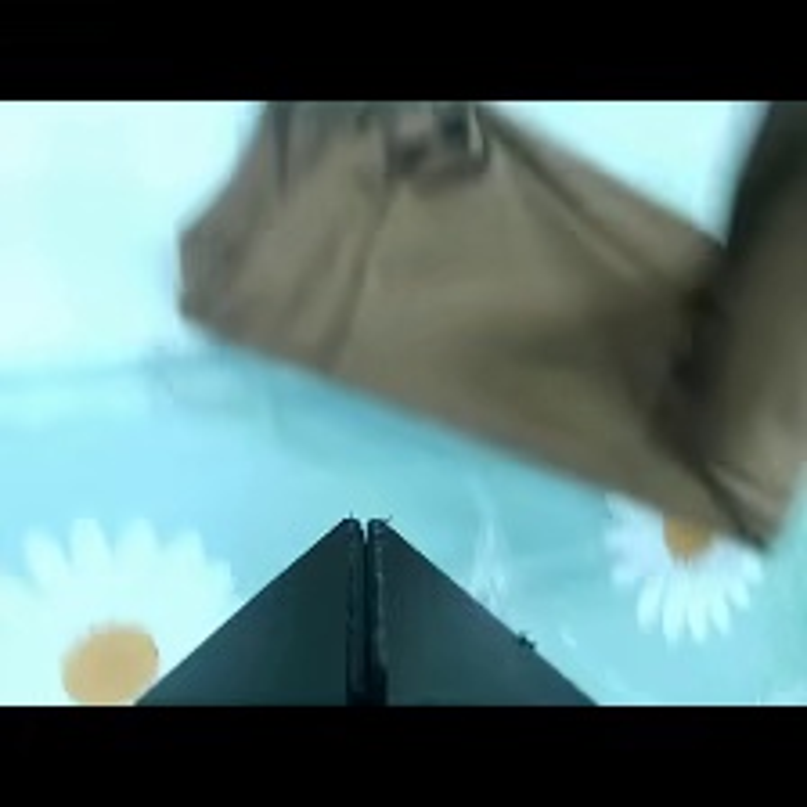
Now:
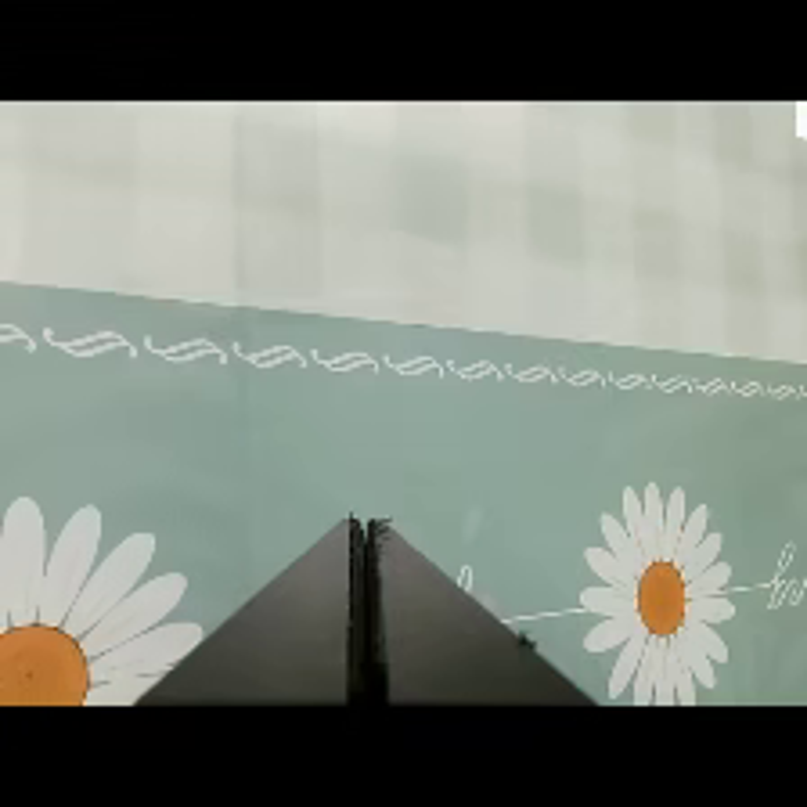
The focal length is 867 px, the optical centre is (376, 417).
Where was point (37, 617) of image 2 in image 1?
[112, 615]
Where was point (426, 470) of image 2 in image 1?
[442, 448]
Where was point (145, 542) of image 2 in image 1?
[192, 542]
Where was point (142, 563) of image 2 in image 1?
[191, 560]
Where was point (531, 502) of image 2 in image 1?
[547, 465]
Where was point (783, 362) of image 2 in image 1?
out of view
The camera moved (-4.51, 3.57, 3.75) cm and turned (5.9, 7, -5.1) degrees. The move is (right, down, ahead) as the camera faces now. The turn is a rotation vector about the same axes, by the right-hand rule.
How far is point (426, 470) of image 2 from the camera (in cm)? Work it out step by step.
Same point in image 1: (442, 448)
Lens distortion: small
Without the rotation = (442, 448) rotated by (-5.9, -7, 5.1) degrees = (329, 539)
Disparity in x = 329 - 426 = -97 px
Pixels from centre = 329 - 376 = -47 px
Depth = (focal length * move right - pixels from centre * move ahead) / disparity = (867 * (-4.51) - (-47) * 3.75) / (-97) = (-3910.17 - (-176.25)) / (-97) = -3733.92 / (-97) = 38.5 cm
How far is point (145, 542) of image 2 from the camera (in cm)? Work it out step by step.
Same point in image 1: (192, 542)
Lens distortion: small
Without the rotation = (192, 542) rotated by (-5.9, -7, 5.1) degrees = (58, 618)
Disparity in x = 58 - 145 = -87 px
Pixels from centre = 58 - 376 = -318 px
Depth = (focal length * move right - pixels from centre * move ahead) / disparity = (867 * (-4.51) - (-318) * 3.75) / (-87) = (-3910.17 - (-1192.5)) / (-87) = -2717.67 / (-87) = 31.2 cm
